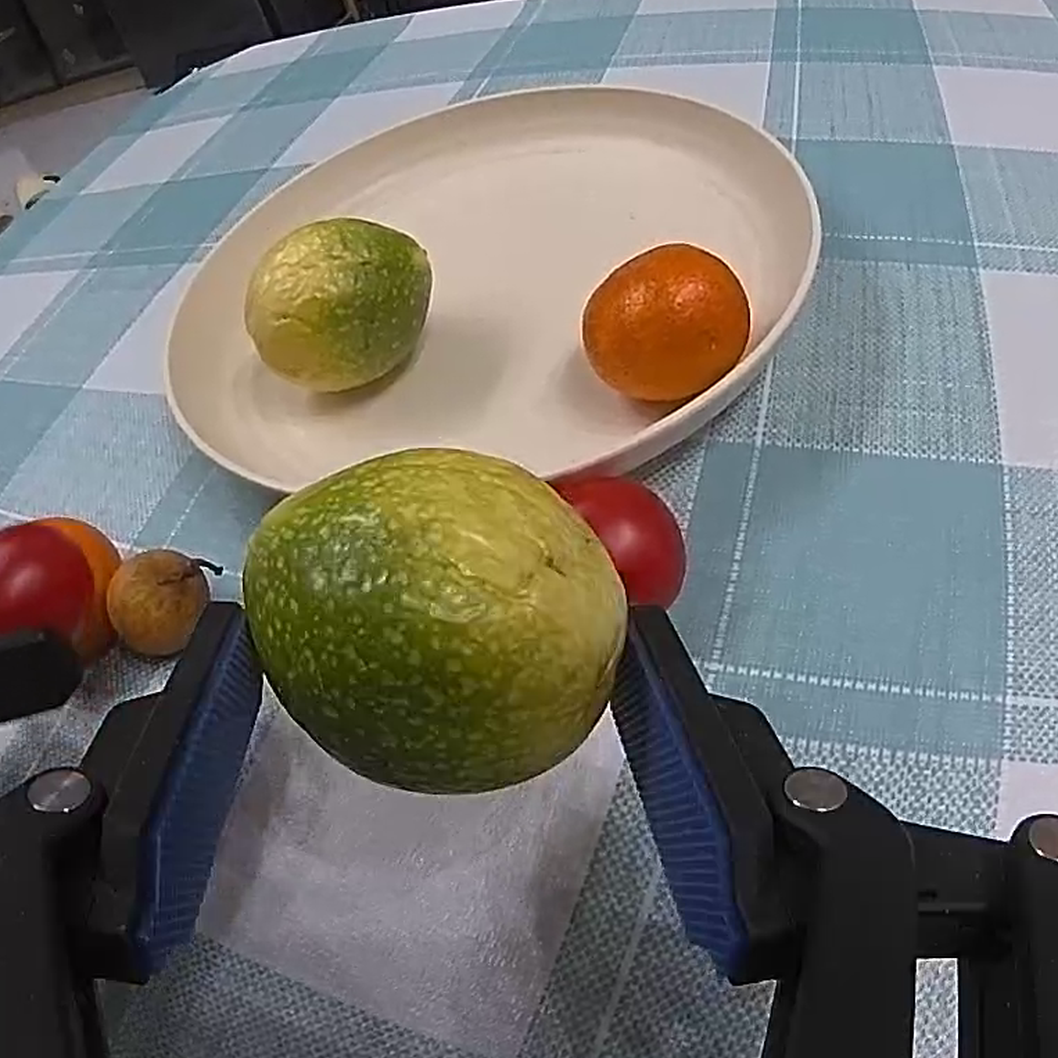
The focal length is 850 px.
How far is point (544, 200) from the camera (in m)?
0.307
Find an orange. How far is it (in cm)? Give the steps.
Location: (667, 321)
Edges: (596, 371), (737, 277)
Size in the image = sqrt((737 - 596)^2 + (371 - 277)^2) = 169 px
Physical size: about 4.4 cm
Distance = focal length * physical size / size in the image = 850 * 4.4 / 169 = 22.1 cm
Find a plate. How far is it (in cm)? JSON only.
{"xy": [529, 196], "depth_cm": 31.1}
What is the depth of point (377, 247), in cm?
23.9
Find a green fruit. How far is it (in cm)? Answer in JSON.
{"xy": [436, 614], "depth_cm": 9.8}
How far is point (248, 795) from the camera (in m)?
0.179
